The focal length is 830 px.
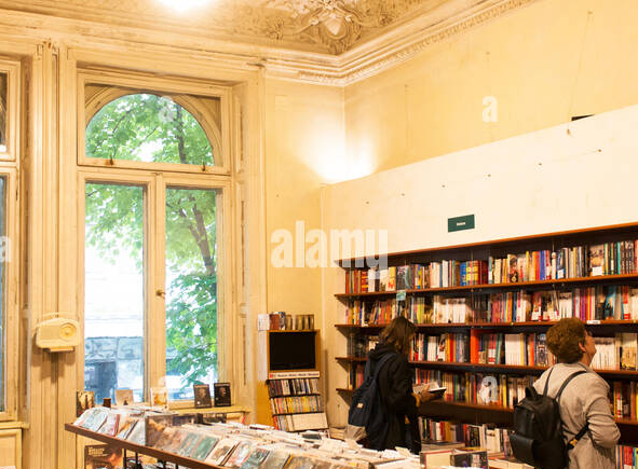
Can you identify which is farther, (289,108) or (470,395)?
(289,108)

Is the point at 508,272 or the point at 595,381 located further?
the point at 508,272

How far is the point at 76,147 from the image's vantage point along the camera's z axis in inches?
298

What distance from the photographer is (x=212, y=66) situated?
26.8 feet

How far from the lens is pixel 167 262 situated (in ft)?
26.1

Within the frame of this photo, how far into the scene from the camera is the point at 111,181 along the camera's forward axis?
25.6ft

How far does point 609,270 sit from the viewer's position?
5.35 meters

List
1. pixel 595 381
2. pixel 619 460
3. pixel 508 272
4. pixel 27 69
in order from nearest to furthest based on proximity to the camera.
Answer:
pixel 595 381, pixel 619 460, pixel 508 272, pixel 27 69

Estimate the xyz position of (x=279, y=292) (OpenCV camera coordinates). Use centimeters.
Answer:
(-39, 58, 811)

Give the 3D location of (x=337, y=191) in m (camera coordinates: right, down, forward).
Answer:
(0.18, -0.41, 8.21)

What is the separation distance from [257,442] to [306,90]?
5685 mm

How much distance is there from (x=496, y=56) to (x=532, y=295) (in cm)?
205

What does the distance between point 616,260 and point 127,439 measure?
3209mm

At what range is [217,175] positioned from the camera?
27.0 feet

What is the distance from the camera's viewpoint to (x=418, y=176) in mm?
7083

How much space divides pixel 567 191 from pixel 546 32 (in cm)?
143

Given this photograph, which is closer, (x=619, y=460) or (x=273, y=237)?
(x=619, y=460)

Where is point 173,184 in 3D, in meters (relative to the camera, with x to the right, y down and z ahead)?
(-1.40, -0.46, 8.07)

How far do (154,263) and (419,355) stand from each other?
2.64 metres

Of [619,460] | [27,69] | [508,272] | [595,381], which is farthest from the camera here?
[27,69]

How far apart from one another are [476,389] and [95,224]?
12.3ft

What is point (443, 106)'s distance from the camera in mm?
7389

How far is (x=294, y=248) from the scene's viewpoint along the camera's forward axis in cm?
828
